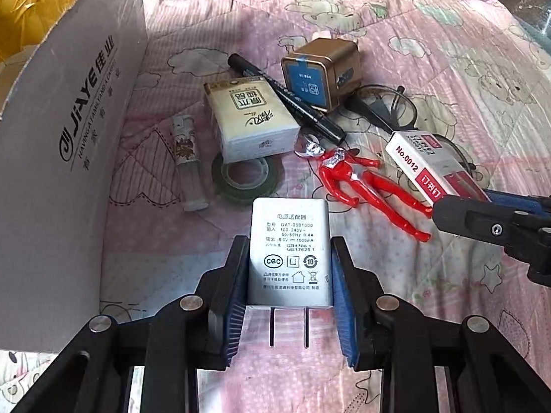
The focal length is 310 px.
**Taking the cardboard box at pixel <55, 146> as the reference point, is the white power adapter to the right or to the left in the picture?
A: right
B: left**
A

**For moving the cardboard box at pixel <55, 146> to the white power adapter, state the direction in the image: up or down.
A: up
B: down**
B

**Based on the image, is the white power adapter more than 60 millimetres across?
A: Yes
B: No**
B

